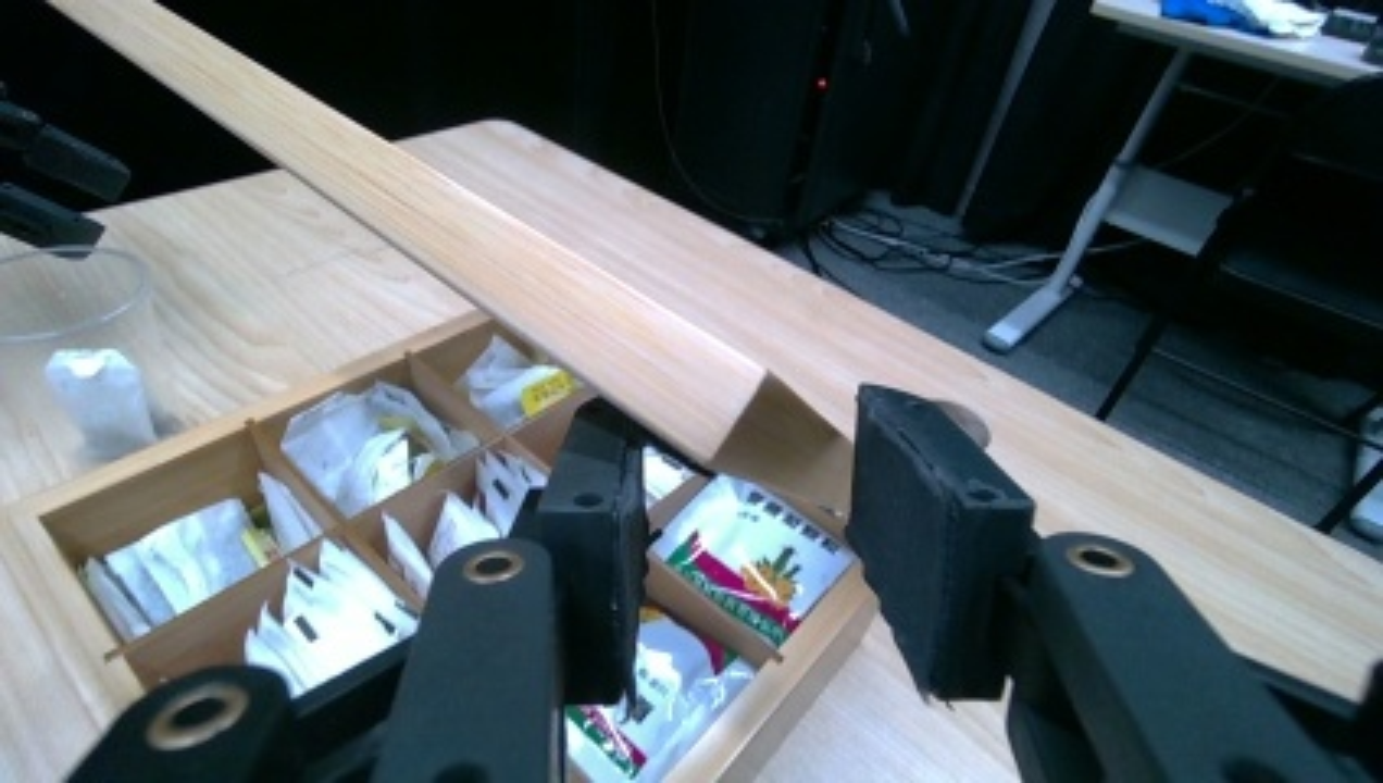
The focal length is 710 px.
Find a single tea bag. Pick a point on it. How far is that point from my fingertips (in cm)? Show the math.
Where the fingertips would meet: pixel (746, 432), depth ~ 11.2 cm
Single tea bag: pixel (99, 399), depth ~ 31.6 cm
Forward = object depth - fingertip depth = 31.6 - 11.2 = 20.4 cm
Right of the fingertips ~ -27.4 cm
Down from the fingertips ~ -0.3 cm
Distance = sqrt(forward**2 + right**2 + down**2) = sqrt(20.4**2 + (-27.4)**2 + (-0.3)**2) = 34.2 cm
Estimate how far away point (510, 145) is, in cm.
68.7
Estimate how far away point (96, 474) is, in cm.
24.9
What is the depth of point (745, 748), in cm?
21.1
